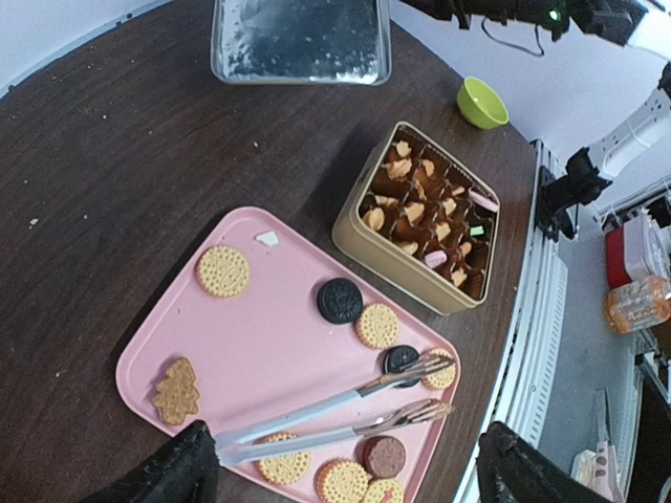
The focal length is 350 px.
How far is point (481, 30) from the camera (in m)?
0.62
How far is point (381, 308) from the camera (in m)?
0.36
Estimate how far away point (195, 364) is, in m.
0.27
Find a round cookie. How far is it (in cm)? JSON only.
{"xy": [222, 269], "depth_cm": 29.9}
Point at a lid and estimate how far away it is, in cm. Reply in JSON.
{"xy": [289, 41], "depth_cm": 29.4}
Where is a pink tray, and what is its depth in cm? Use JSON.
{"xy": [266, 356], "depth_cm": 30.2}
